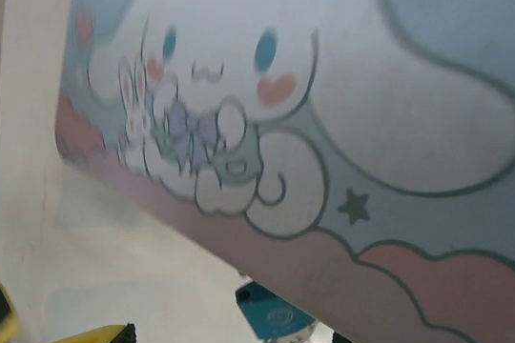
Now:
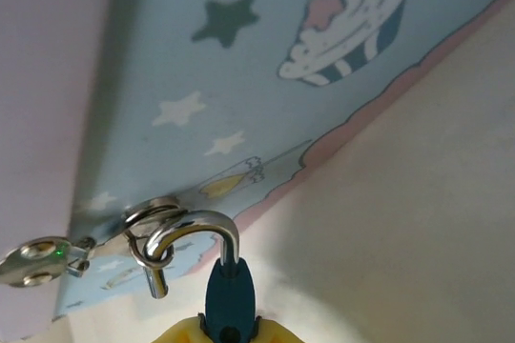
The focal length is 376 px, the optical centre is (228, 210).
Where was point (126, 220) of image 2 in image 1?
moved
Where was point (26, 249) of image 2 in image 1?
moved
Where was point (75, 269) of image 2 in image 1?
on the gripper
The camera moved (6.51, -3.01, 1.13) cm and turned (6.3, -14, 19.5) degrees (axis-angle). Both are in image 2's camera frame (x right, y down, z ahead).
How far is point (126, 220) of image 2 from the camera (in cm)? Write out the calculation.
Same point in image 1: it moved, so can't triangulate
Depth ≈ 8.0 cm
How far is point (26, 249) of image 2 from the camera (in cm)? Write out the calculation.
Same point in image 1: it moved, so can't triangulate
Depth ≈ 6.9 cm
